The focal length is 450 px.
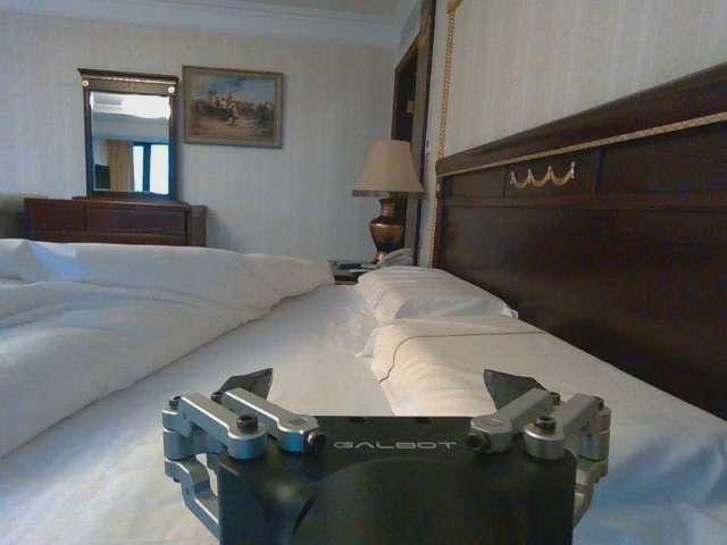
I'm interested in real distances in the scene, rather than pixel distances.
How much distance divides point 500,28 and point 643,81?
90.8 cm

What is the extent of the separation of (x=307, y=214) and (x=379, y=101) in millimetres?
1139

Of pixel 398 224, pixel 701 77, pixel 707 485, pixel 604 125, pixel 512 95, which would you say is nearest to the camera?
pixel 707 485

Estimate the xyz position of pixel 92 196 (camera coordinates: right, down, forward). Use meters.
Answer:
(-2.155, -0.642, 3.592)

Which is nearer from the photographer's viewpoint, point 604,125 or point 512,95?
point 604,125

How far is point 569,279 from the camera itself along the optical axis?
3.616 ft

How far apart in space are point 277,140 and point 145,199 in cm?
119.4

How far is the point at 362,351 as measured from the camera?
1.11 meters

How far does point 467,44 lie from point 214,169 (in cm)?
241.3

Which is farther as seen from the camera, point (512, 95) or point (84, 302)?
point (512, 95)

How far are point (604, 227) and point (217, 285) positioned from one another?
0.95 meters

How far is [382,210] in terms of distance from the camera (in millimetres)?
2657

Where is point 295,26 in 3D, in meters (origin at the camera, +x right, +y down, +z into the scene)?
(-0.506, -2.041, 3.616)

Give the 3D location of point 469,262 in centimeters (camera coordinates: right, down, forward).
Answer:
(45.0, -5.3, 179.5)

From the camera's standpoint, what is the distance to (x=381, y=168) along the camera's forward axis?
250.4cm

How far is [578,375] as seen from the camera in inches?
29.25

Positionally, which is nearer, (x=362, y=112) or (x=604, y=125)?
(x=604, y=125)

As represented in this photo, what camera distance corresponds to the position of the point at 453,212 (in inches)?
79.23

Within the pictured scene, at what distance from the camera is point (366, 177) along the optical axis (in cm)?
257.2

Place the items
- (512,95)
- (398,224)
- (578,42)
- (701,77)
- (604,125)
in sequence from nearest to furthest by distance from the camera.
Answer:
(701,77), (604,125), (578,42), (512,95), (398,224)

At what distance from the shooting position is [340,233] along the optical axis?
12.830 feet

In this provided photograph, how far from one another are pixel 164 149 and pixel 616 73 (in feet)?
11.35

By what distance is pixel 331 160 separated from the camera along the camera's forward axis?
150.02 inches
